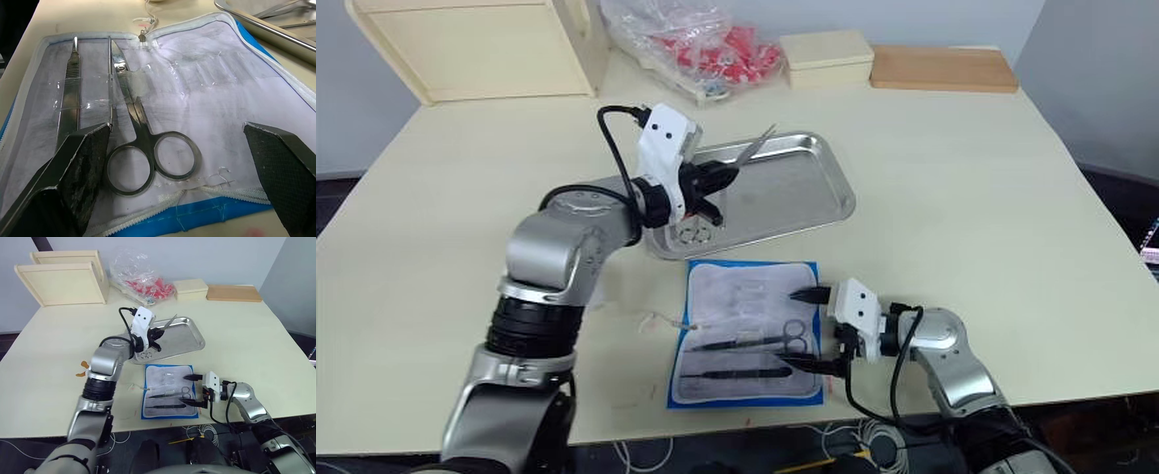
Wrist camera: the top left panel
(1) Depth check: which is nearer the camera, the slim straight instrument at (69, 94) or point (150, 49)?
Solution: Going with the slim straight instrument at (69, 94).
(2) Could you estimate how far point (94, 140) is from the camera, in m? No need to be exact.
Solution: Somewhere near 0.08 m.
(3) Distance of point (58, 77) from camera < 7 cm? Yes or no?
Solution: No.
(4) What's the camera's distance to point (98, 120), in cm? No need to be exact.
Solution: It's 11 cm away.
